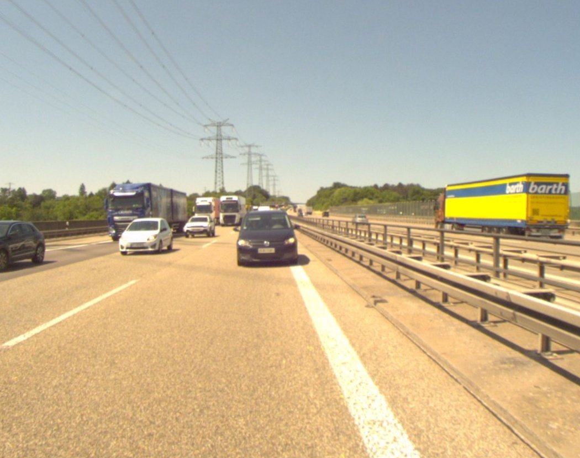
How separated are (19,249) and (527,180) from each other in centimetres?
2720

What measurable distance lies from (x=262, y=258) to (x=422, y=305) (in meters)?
6.29

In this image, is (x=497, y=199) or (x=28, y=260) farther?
(x=497, y=199)

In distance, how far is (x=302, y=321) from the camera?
24.7ft

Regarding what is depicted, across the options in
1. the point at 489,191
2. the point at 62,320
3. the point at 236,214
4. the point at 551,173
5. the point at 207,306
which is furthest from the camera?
the point at 236,214

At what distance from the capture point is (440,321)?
7.04 m

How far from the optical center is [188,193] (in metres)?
50.9

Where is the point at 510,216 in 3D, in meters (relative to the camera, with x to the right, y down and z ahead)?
(13.80, -0.84, 32.51)

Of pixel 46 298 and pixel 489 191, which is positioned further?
pixel 489 191

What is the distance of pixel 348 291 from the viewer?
33.6 feet

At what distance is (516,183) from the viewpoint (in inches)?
1254

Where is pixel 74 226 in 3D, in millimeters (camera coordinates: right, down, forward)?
(-18364, -239, 41738)

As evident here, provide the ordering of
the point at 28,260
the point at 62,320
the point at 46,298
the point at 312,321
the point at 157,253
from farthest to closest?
the point at 157,253
the point at 28,260
the point at 46,298
the point at 62,320
the point at 312,321

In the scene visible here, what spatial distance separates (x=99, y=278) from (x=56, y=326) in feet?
19.9

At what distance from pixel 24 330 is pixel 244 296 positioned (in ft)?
12.9

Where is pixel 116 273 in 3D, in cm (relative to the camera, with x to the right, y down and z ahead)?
(-517, 129, 1468)

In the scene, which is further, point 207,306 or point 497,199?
point 497,199

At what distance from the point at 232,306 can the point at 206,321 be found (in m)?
1.28

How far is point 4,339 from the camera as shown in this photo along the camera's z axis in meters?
6.89

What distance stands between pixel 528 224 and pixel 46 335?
29005mm

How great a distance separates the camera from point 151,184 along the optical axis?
3480 cm

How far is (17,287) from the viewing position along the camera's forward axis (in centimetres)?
1209

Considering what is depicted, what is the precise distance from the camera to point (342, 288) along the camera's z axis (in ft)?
35.0
